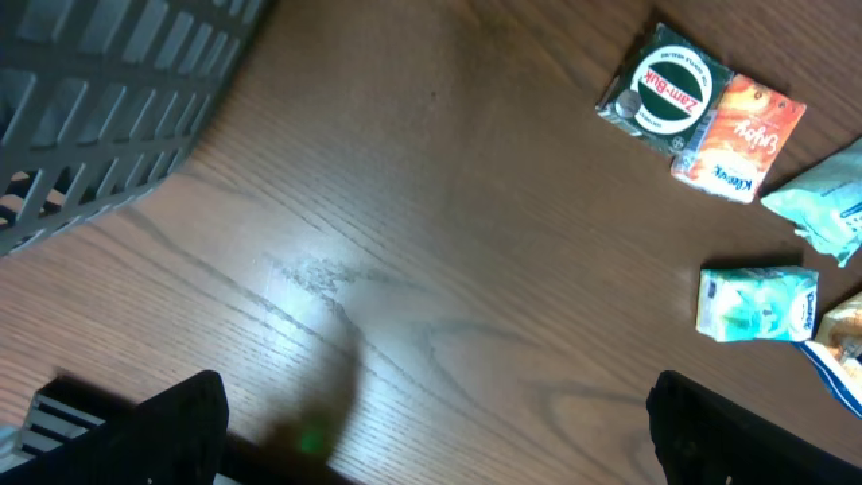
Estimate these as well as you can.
What would you say the width of the dark green Zam-Buk box is? Answer: 6.7 centimetres
Would you mind estimating how wide the orange packet is? Answer: 5.5 centimetres
What's the distance to the orange packet from the camera position? Answer: 29.4 centimetres
Please tell me the depth of the dark green Zam-Buk box as seen from the camera. Answer: 28.6 centimetres
